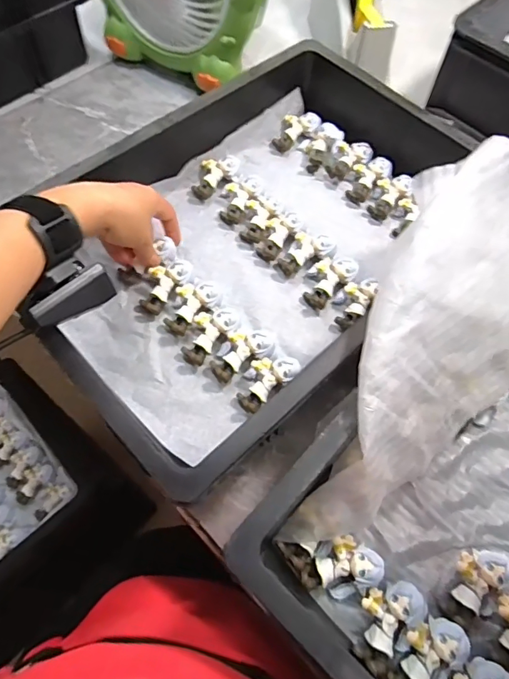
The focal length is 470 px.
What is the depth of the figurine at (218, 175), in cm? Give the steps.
Edges: (192, 194), (236, 157)
Physical size ≈ 6.7 cm
Apparent size = sqrt((236 - 192)^2 + (194 - 157)^2) = 57 px
Distance from the camera = focal length * physical size / apparent size = 470 * 6.7 / 57 = 55.2 cm
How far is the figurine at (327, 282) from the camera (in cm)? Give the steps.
Edges: (305, 303), (350, 258)
Physical size ≈ 6.6 cm
Apparent size = sqrt((350 - 305)^2 + (303 - 258)^2) = 64 px
Distance from the camera = focal length * physical size / apparent size = 470 * 6.6 / 64 = 48.5 cm
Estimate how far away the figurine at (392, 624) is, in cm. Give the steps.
Edges: (397, 581), (397, 678)
Physical size ≈ 7.3 cm
Apparent size = 678 - 581 = 97 px
Distance from the camera = focal length * physical size / apparent size = 470 * 7.3 / 97 = 35.4 cm
